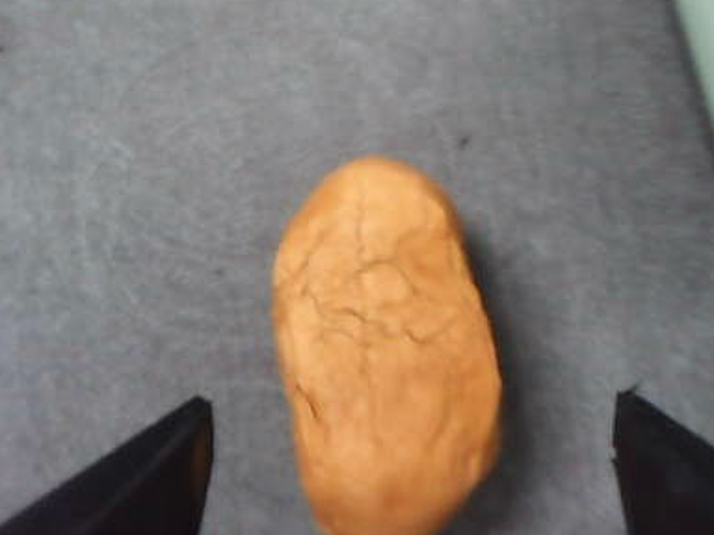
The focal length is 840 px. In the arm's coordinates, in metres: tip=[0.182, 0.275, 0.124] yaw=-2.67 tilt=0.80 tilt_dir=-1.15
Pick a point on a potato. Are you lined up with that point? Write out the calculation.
Potato: pixel (387, 359)
Going straight down, the gripper lands at: (397, 476)
Error right in the picture ~ -0.003 m
Error up in the picture ~ 0.024 m
Picture right, in the arm's axes = (cos(yaw), sin(yaw)) = (cos(-2.67), sin(-2.67)) = (-0.891, -0.454)
Picture up, in the arm's axes = (-sin(yaw), cos(yaw)) = (0.454, -0.891)
Move = error right * picture right + error up * picture up = -0.003 * (-0.891, -0.454) + 0.024 * (0.454, -0.891) = (0.014, -0.020) m
Goal = tip + move = (0.182, 0.275) + (0.014, -0.020) = (0.196, 0.255) m
Length of the move = sqrt(0.014**2 + (-0.020)**2) = 0.024 m
Lined up (within 0.02 m)? 0.024 >= 0.02, so no
